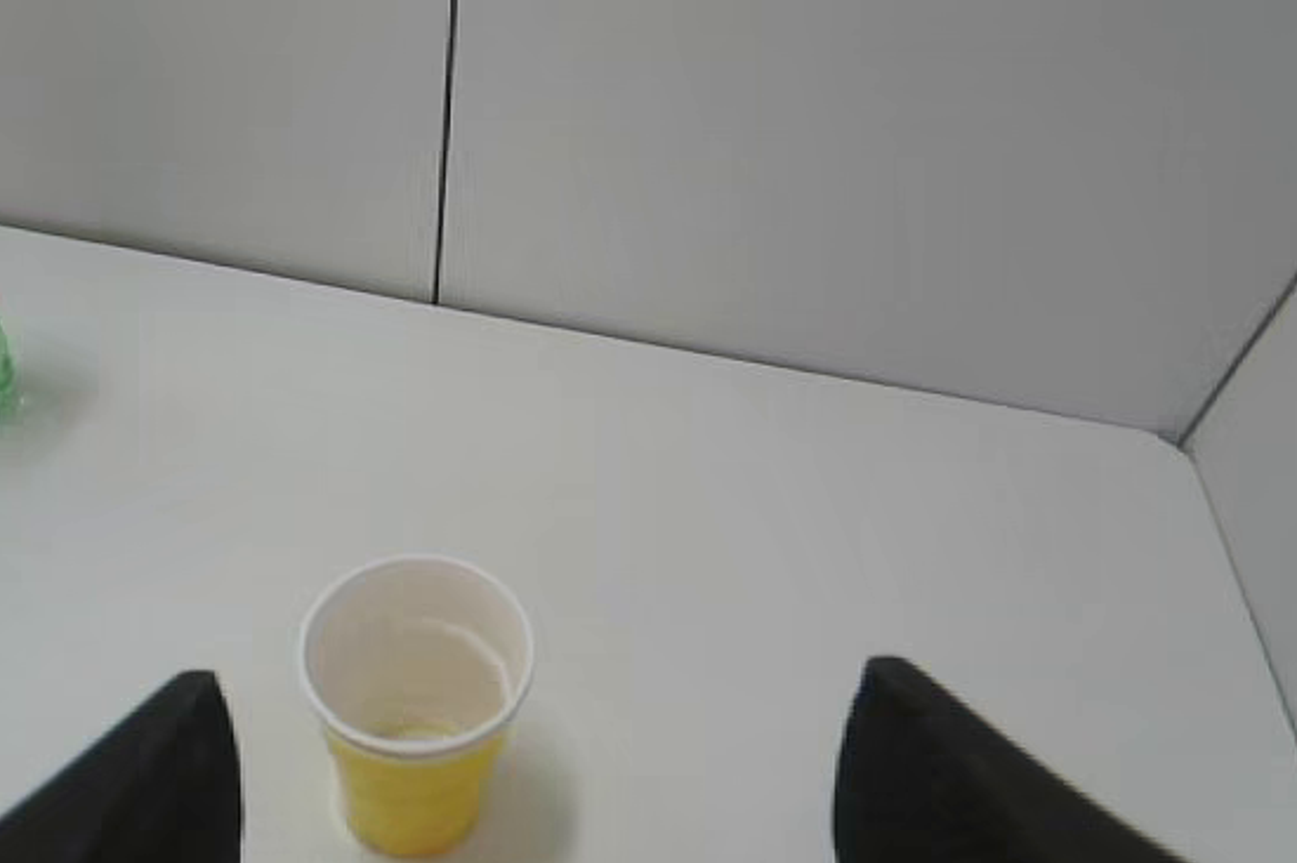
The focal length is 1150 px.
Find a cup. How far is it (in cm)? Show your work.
Position in the image: (416, 649)
Edge pixels: (385, 559), (471, 826)
Span in the image = √((471 − 385)² + (826 − 559)²) = 281 px
Real span ≈ 9.2 cm
Depth = focal length × real span ÷ span in the image = 1150 × 9.2 ÷ 281 = 37.7 cm
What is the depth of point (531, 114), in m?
0.497
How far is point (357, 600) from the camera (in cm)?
35.5
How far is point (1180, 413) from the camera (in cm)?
54.6
